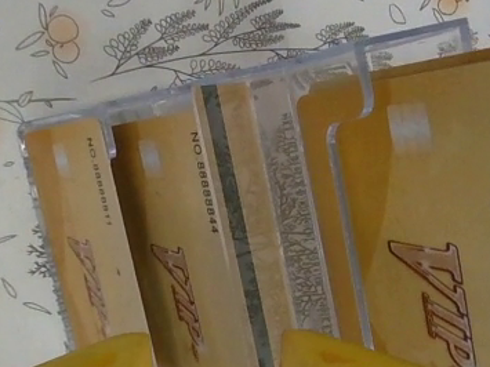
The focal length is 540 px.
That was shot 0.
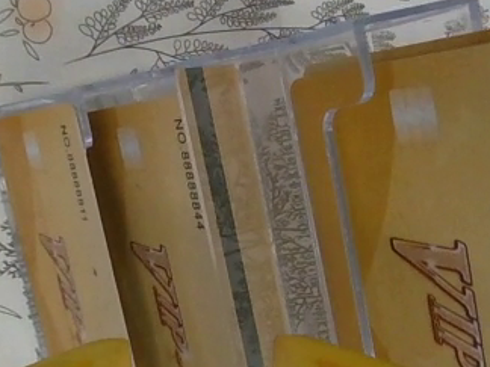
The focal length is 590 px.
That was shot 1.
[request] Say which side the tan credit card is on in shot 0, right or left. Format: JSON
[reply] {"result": "right"}
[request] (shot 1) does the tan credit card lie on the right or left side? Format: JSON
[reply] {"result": "right"}
